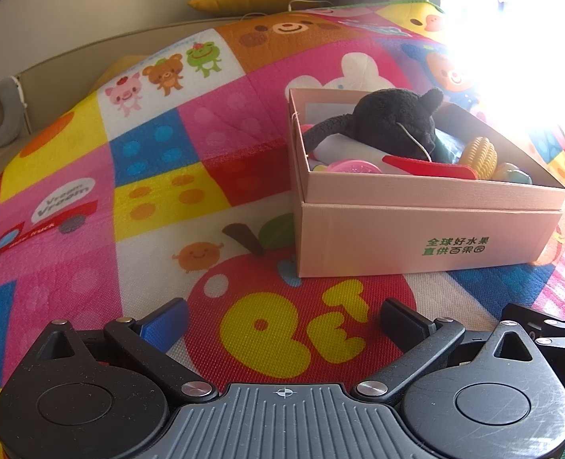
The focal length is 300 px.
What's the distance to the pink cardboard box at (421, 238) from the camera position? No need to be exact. 16 cm
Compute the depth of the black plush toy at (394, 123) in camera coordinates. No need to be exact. 20 cm
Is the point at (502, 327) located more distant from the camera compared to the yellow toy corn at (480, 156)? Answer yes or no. No
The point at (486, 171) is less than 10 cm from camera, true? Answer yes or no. No
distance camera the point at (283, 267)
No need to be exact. 18 cm
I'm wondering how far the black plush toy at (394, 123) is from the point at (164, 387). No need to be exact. 21 cm
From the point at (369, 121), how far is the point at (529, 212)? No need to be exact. 14 cm
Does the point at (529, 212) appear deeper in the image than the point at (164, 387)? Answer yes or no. Yes
